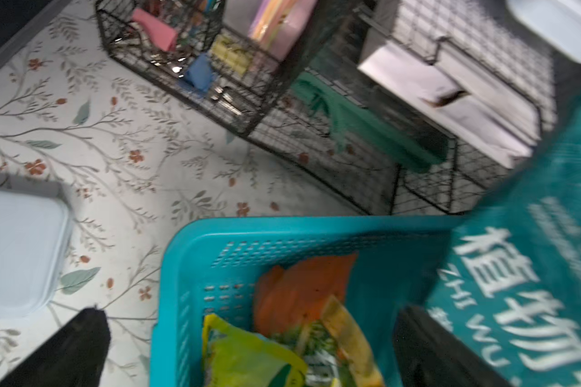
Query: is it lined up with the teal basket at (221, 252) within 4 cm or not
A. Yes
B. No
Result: B. No
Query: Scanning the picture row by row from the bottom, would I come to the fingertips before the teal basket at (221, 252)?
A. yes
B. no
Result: A. yes
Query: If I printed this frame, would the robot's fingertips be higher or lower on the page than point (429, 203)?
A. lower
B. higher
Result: A. lower
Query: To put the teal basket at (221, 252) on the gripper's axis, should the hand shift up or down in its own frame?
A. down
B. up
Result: A. down
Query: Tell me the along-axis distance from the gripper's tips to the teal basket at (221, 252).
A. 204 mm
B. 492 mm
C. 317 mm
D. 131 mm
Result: D. 131 mm
